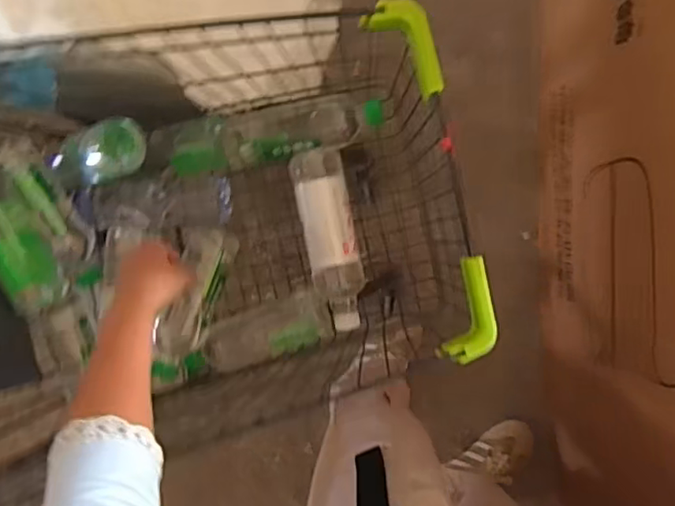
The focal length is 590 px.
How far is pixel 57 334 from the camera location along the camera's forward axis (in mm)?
734

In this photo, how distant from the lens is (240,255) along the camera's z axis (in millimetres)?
1208

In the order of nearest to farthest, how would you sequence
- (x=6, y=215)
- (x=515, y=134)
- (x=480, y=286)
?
(x=480, y=286)
(x=6, y=215)
(x=515, y=134)

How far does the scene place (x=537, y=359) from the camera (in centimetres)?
119.7

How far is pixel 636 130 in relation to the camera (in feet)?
2.558

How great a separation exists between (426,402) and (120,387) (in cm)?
86.1

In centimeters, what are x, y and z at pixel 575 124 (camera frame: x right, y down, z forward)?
(39.1, -21.2, 99.4)

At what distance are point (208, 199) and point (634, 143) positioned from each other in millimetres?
560

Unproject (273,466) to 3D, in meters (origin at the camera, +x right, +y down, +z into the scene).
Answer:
(-0.137, 0.453, 1.243)

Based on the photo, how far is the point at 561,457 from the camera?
112.3 cm

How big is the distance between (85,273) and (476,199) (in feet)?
2.562

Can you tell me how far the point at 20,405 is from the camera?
2.257ft

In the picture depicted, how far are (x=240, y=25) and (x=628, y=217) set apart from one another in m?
0.584

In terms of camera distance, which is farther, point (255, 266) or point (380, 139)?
point (255, 266)

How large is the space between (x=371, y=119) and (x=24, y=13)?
0.382 m

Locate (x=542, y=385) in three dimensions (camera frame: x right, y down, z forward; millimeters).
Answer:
(406, 263, 1192)

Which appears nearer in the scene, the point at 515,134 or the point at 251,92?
the point at 251,92

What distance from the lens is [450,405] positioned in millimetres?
1207

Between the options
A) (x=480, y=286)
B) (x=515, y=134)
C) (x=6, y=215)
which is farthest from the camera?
(x=515, y=134)

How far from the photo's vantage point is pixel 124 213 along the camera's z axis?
0.827m

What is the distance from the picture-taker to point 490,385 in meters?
1.211

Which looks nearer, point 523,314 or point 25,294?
point 25,294

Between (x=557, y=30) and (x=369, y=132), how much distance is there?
19.37 inches
